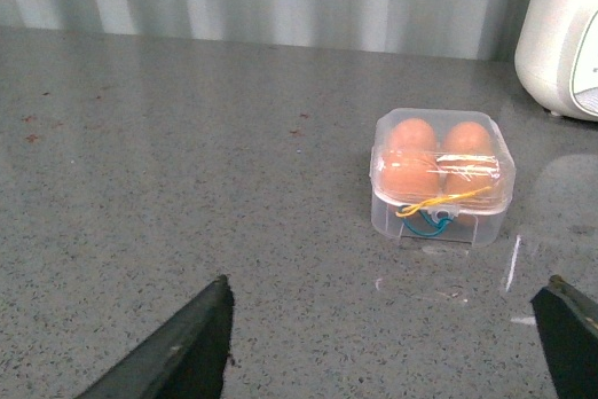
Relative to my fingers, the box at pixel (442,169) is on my right.
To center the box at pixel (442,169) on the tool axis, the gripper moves 6.2 centimeters right and 7.3 centimeters down.
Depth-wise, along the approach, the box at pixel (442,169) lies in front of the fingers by 20.7 centimeters.
